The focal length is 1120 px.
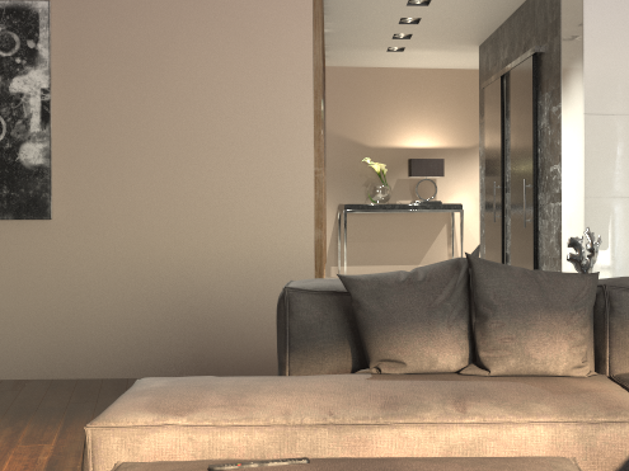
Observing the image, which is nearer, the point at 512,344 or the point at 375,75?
the point at 512,344

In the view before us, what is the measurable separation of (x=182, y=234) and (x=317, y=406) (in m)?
3.11

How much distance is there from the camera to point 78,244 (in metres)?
6.08

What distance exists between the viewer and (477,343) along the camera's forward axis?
3.45 m

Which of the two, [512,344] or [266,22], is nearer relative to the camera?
[512,344]

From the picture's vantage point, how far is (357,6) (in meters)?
8.99

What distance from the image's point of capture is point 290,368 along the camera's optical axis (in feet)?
12.3

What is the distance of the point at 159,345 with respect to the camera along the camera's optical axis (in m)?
6.09

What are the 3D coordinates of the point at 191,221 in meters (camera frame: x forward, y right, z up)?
(6.06, -0.66, 0.08)

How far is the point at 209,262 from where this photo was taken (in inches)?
239

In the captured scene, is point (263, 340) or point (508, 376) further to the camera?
point (263, 340)

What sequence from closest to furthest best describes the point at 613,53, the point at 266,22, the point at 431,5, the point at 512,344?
1. the point at 512,344
2. the point at 266,22
3. the point at 613,53
4. the point at 431,5

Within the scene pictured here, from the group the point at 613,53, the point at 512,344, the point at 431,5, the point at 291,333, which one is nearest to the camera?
the point at 512,344

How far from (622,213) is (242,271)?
240 cm

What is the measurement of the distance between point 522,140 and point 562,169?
1292 mm

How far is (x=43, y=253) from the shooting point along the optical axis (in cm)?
609

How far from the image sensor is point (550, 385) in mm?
3267

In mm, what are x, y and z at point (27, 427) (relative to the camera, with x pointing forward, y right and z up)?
(4867, -1215, -813)

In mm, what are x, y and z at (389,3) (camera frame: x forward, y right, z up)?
(8797, 598, 1845)

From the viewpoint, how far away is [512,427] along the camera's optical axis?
297cm

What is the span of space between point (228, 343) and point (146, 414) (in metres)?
3.03

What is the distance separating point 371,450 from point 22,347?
3.57 metres

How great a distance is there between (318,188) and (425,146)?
7.25m
